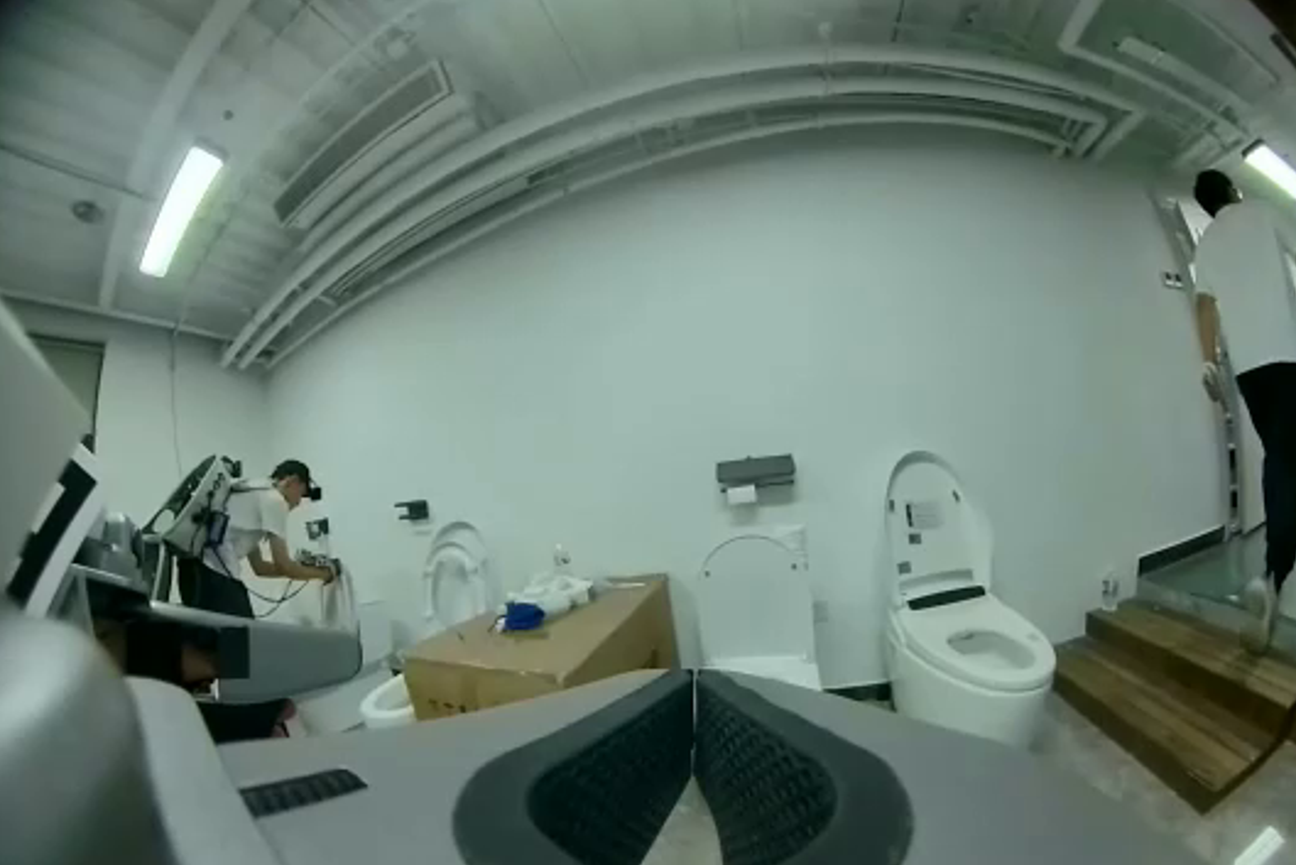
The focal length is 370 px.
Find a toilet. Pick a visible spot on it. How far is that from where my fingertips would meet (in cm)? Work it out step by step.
Where the fingertips would meet: pixel (674, 664), depth ≈ 10.7 cm
Toilet: pixel (755, 608), depth ≈ 112.4 cm
Forward = object depth - fingertip depth = 112.4 - 10.7 = 101.7 cm
Right of the fingertips ≈ 19.0 cm
Down from the fingertips ≈ 32.0 cm
Total distance = sqrt(forward^2 + right^2 + down^2) = sqrt(101.7^2 + 19.0^2 + 32.0^2) = 108.3 cm
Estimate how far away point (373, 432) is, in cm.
176.9
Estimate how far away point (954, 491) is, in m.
1.219
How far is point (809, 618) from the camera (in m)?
1.082
